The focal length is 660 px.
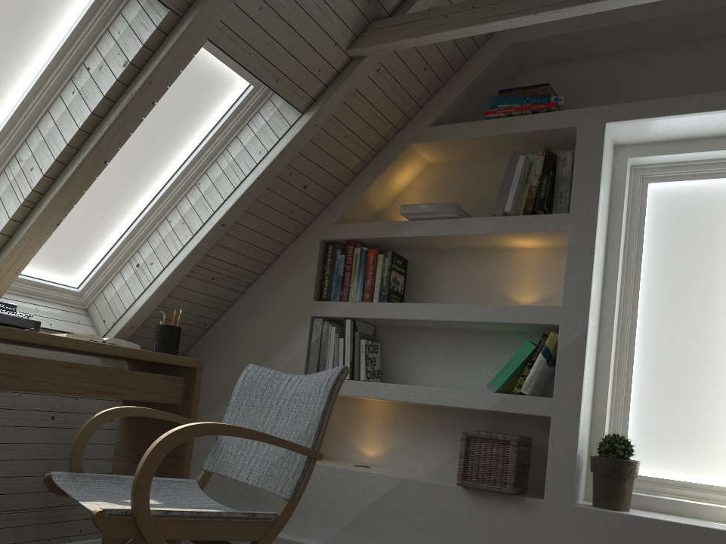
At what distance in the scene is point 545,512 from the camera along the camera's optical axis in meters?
2.17

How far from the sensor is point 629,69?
8.58ft

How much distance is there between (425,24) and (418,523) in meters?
1.71

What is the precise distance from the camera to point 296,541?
2.51 meters

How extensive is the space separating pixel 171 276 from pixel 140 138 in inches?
20.3

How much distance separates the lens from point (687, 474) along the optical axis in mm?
2312

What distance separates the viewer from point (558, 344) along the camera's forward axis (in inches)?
90.0

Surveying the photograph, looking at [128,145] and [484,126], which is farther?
[484,126]

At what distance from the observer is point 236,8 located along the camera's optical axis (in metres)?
2.00

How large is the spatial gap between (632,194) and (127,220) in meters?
1.96

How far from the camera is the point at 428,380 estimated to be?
2.70 metres

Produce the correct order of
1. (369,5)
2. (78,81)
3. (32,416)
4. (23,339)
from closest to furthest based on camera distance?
(23,339), (78,81), (369,5), (32,416)

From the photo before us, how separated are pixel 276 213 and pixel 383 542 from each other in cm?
137

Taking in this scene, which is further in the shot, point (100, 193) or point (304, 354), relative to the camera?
point (304, 354)

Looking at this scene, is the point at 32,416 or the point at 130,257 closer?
the point at 32,416

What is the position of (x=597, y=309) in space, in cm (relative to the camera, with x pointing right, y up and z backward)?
(84, -14, -239)

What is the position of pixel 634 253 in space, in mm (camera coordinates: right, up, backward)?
(1019, 68, -2531)

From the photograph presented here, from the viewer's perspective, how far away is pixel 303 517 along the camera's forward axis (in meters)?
2.60

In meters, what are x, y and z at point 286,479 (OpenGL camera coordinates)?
(-0.18, -0.48, -1.49)

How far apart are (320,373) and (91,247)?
4.78ft

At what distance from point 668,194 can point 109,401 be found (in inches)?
93.5

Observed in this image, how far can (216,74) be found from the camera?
2441 mm

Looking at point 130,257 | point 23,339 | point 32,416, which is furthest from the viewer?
point 130,257
